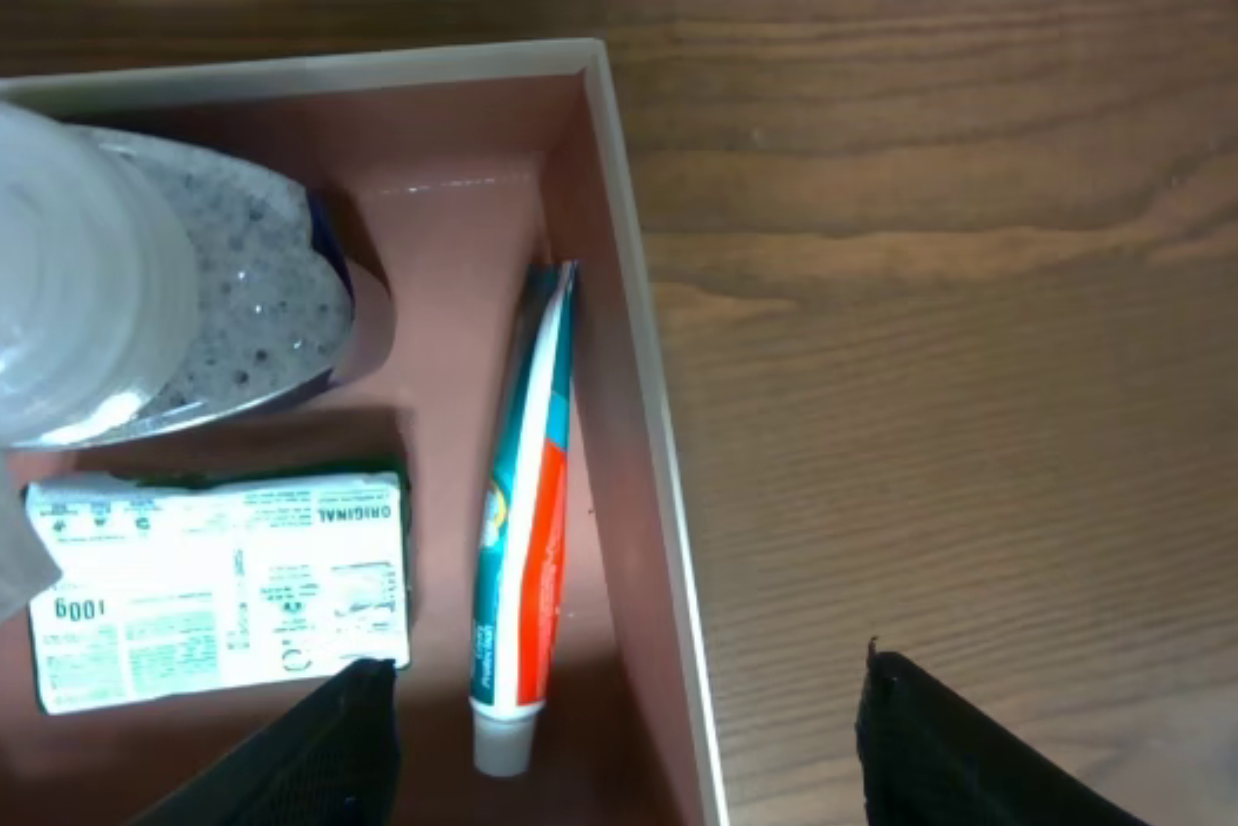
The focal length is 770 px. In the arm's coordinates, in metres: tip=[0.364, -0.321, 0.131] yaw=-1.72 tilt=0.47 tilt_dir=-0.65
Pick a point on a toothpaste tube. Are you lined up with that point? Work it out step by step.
Toothpaste tube: at (516, 608)
Where the gripper would land: (508, 534)
Gap right in the image: about 0.002 m
Gap up in the image: about -0.021 m
Image right, in the arm's axes = (cos(yaw), sin(yaw)) = (cos(-1.72), sin(-1.72)) = (-0.149, -0.989)
Image up, in the arm's axes = (-sin(yaw), cos(yaw)) = (0.989, -0.149)
Move = gap right * image right + gap up * image up = 0.002 * (-0.149, -0.989) + (-0.021) * (0.989, -0.149) = (-0.021, 0.001) m
New position = tip + move = (0.364, -0.321) + (-0.021, 0.001) = (0.343, -0.320) m
Distance to move = sqrt((-0.021)^2 + 0.001^2) = 0.021 m
Lined up (within 0.02 m)? 0.021 >= 0.02, so no
